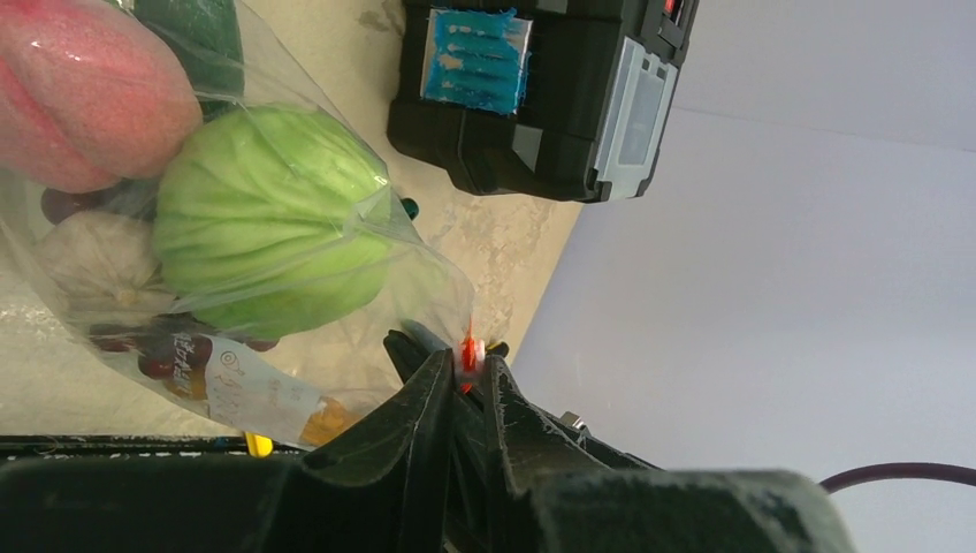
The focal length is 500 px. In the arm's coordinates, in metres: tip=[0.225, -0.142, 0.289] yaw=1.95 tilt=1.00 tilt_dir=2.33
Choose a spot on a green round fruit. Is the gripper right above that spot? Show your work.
Green round fruit: pixel (273, 254)
Spot straight below the gripper: (308, 285)
Gap right in the picture ≈ -0.005 m
Gap up in the picture ≈ 0.012 m
Picture right, in the arm's axes = (cos(yaw), sin(yaw)) = (cos(1.95), sin(1.95)) = (-0.370, 0.929)
Picture up, in the arm's axes = (-sin(yaw), cos(yaw)) = (-0.929, -0.370)
Move = gap right * picture right + gap up * picture up = -0.005 * (-0.370, 0.929) + 0.012 * (-0.929, -0.370) = (-0.009, -0.009) m
New position = tip + move = (0.225, -0.142) + (-0.009, -0.009) = (0.216, -0.151) m
Length of the move = sqrt((-0.009)^2 + (-0.009)^2) = 0.013 m
Lined up (within 0.02 m)? 0.013 < 0.02, so yes
